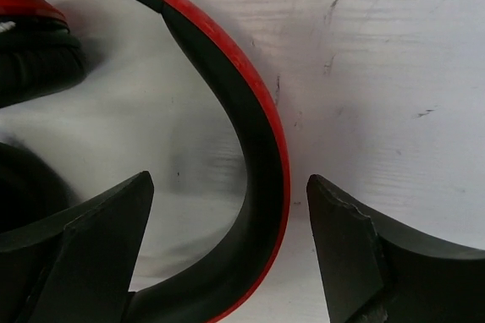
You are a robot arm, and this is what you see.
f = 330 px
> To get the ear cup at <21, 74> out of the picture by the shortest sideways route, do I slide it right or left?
left
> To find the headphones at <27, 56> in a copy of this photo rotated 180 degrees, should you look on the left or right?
right
